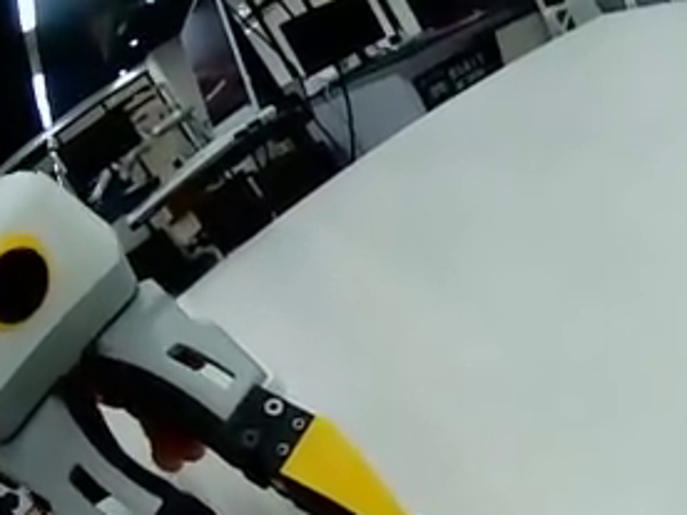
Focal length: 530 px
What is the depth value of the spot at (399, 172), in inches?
20.8

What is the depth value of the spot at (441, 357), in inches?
9.1

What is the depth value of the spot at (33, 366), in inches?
5.3

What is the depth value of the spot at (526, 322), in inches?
8.6

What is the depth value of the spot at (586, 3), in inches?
80.8

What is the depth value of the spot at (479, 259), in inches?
11.4

